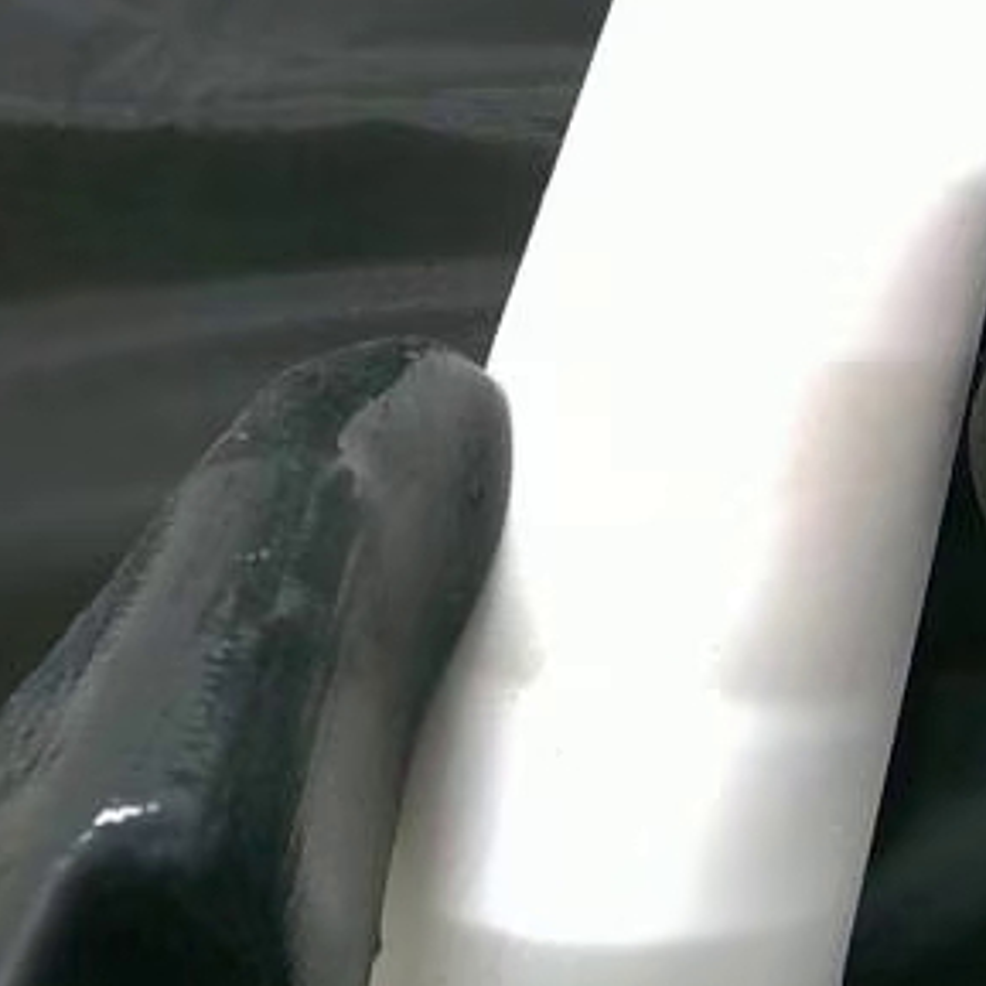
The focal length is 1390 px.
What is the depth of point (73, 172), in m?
0.166
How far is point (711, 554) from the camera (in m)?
0.096
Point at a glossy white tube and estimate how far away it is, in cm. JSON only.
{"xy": [735, 342], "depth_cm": 10.3}
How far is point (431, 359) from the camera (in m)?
0.098
